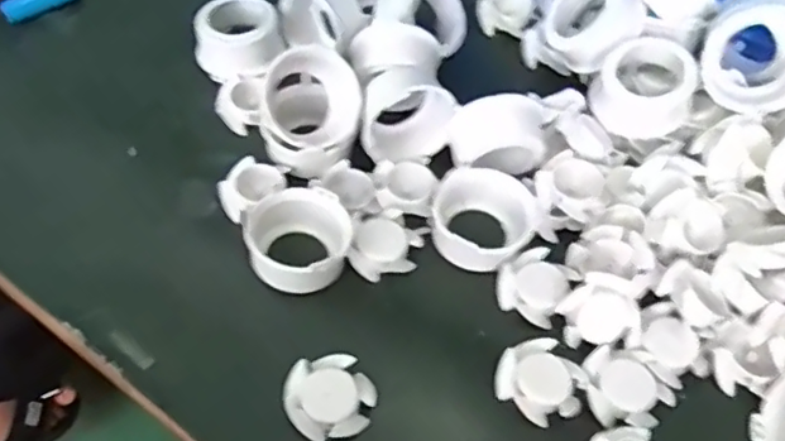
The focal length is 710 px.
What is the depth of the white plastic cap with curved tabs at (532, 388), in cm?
34.6
